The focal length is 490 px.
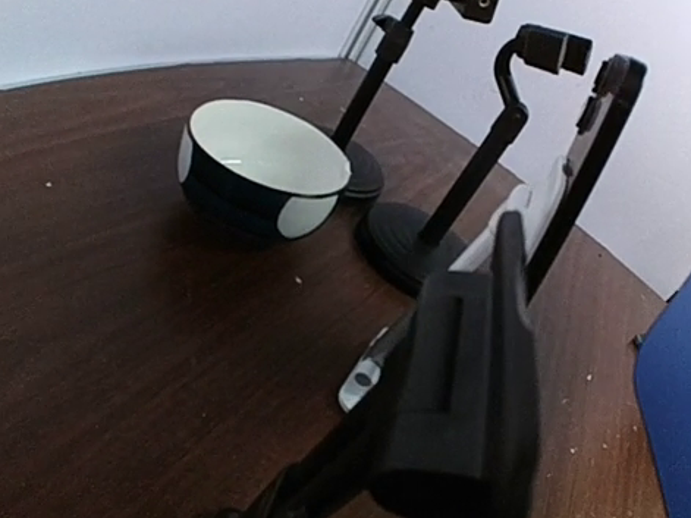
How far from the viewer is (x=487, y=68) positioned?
751 millimetres

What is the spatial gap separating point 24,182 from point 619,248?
0.802m

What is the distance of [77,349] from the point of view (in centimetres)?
21.3

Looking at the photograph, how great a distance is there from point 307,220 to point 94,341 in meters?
0.142

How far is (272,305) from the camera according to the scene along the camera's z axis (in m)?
0.295

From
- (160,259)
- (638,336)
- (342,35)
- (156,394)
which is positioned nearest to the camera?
(156,394)

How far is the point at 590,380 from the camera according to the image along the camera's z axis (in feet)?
1.281

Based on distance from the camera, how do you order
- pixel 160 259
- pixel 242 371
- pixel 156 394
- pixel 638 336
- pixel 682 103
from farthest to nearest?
pixel 682 103
pixel 638 336
pixel 160 259
pixel 242 371
pixel 156 394

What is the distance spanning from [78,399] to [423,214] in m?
0.330

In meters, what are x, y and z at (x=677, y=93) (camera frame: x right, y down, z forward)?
(0.498, -0.261, 0.606)

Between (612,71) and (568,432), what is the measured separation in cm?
27.0

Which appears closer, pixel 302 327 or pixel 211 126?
pixel 302 327

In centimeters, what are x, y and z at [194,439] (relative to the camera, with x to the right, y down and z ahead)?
(-7.0, 8.1, 20.9)

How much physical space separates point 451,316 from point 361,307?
26.2 centimetres

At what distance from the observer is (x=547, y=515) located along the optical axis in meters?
0.256

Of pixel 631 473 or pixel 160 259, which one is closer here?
pixel 160 259

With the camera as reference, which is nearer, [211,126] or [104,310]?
[104,310]

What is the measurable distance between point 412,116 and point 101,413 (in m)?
0.612

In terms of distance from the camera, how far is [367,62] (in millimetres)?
849

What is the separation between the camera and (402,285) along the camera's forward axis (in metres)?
0.363

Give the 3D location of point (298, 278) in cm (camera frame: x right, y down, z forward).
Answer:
(-3.1, 1.2, 32.4)

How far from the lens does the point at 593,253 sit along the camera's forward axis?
0.639m

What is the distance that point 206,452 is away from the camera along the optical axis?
0.678 feet
